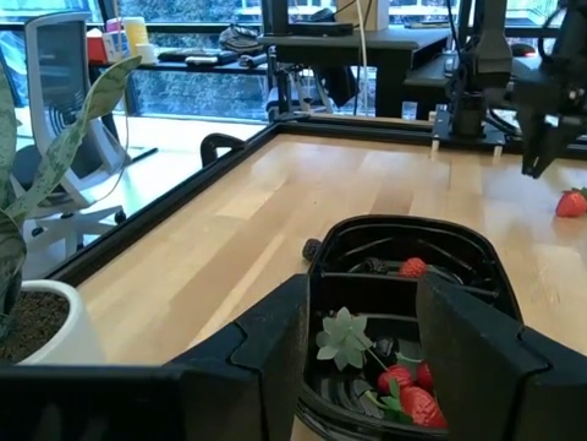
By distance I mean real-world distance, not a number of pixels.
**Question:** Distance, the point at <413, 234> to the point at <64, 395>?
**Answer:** 36.2 cm.

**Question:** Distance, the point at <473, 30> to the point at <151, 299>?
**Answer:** 61.8 cm.

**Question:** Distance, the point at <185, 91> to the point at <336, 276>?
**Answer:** 349.9 cm.

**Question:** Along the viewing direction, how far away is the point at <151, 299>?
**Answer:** 36.5 cm.

